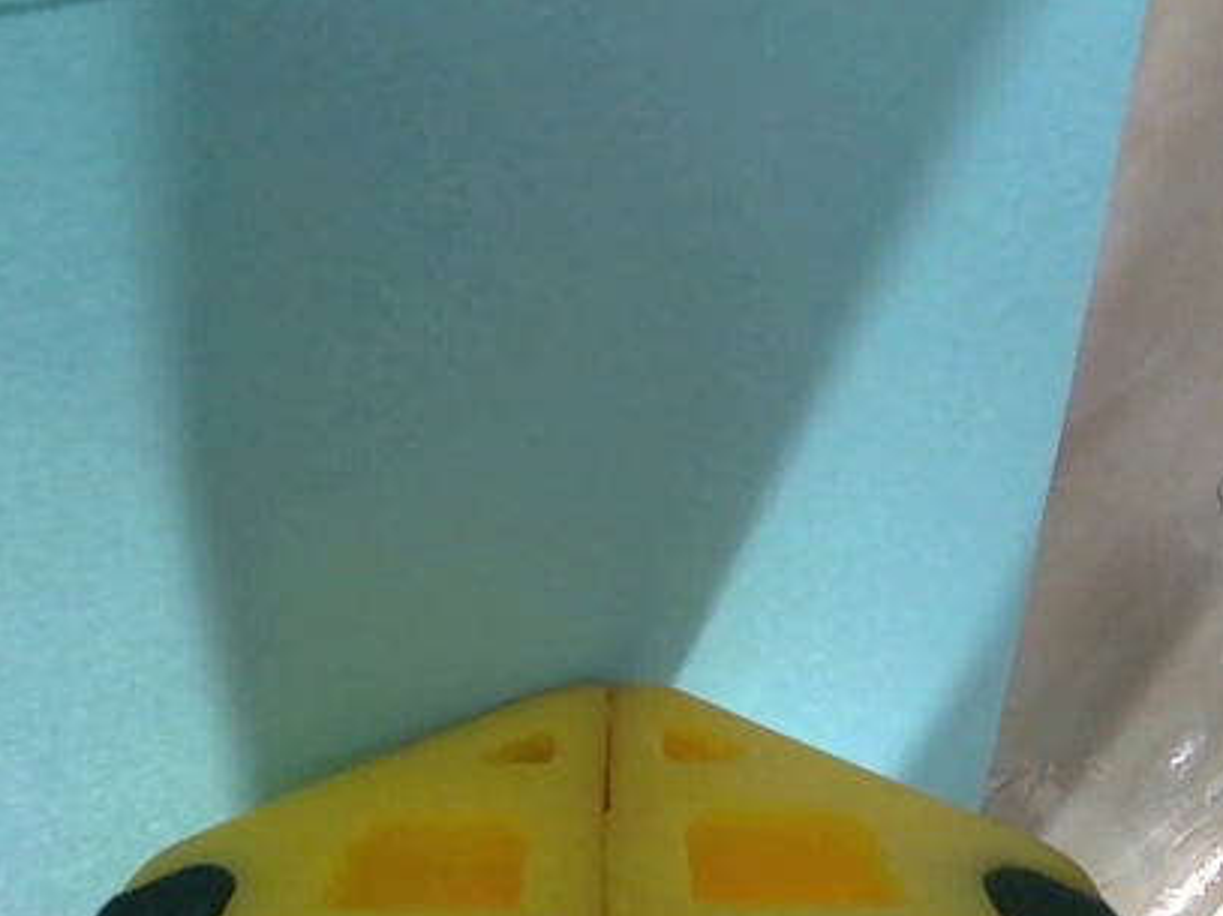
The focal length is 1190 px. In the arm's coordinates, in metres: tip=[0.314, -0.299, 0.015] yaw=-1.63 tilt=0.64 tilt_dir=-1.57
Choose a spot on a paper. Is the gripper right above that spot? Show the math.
Paper: at (217, 370)
Spot straight below the gripper: (605, 743)
Error right in the picture ≈ -0.026 m
Error up in the picture ≈ 0.041 m
Picture right, in the arm's axes = (cos(yaw), sin(yaw)) = (cos(-1.63), sin(-1.63)) = (-0.059, -0.998)
Picture up, in the arm's axes = (-sin(yaw), cos(yaw)) = (0.998, -0.059)
Move = error right × picture right + error up × picture up = -0.026 × (-0.059, -0.998) + 0.041 × (0.998, -0.059) = (0.042, 0.024) m
Target = tip + move = (0.314, -0.299) + (0.042, 0.024) = (0.356, -0.275) m
Distance to move = √(0.042² + 0.024²) = 0.048 m
Lined up (within 0.02 m)? 0.048 ≥ 0.02, so no
